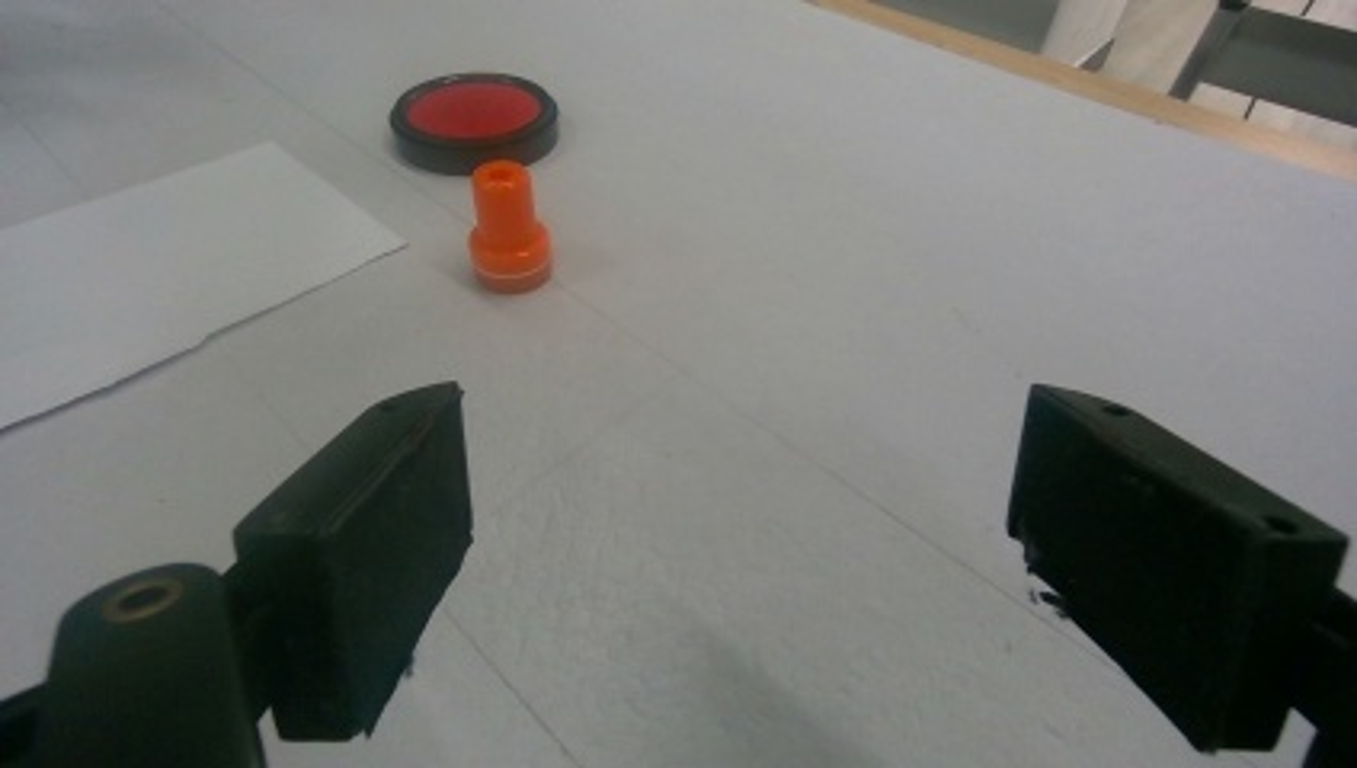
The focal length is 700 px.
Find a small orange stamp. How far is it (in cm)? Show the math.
Location: (510, 225)
Endpoints: (510, 161), (510, 292)
Size in the image = 292 − 161 = 131 px
Actual size ≈ 4.0 cm
Distance = focal length × actual size ÷ size in the image = 700 × 4.0 ÷ 131 = 21.4 cm
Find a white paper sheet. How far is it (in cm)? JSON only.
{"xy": [152, 270], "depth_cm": 22.8}
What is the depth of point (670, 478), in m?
0.180
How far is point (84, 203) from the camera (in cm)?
25.3
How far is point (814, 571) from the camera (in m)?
0.164
